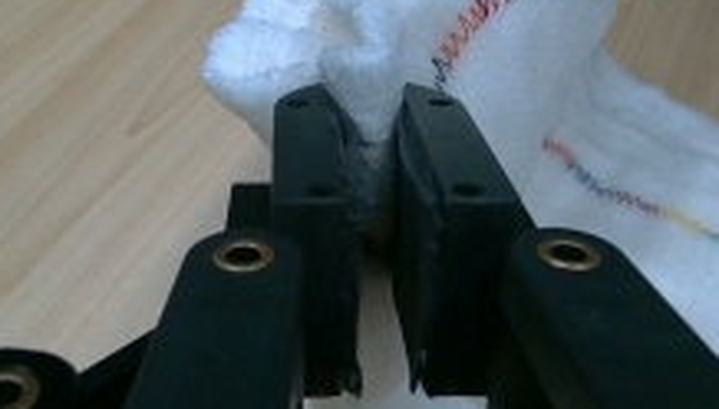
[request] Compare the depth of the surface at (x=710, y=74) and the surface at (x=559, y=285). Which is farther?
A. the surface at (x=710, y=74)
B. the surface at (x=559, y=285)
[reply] A
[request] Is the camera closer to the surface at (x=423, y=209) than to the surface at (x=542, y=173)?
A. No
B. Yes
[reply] B
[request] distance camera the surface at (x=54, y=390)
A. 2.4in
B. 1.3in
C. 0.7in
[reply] A
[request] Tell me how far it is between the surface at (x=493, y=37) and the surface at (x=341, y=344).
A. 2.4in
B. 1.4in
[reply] A
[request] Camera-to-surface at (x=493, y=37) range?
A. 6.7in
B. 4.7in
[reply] B
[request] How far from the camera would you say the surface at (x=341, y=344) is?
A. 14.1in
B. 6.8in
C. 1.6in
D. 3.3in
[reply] D
